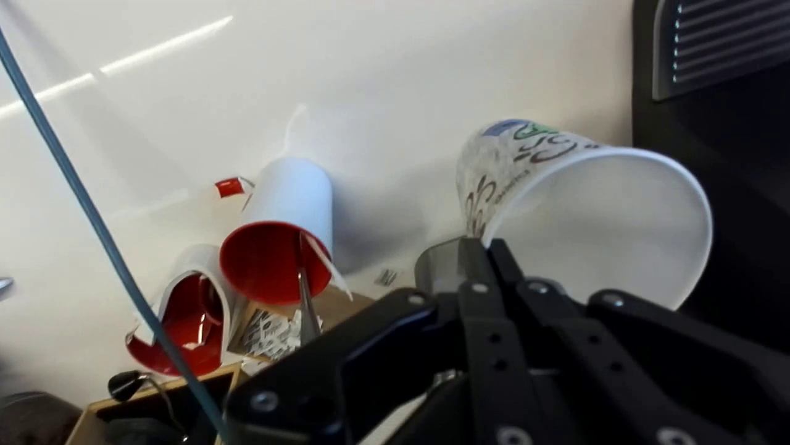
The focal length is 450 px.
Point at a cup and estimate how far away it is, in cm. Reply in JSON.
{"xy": [286, 211], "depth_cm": 35.5}
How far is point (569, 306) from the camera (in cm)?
12.0
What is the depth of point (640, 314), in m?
0.11
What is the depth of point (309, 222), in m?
0.36
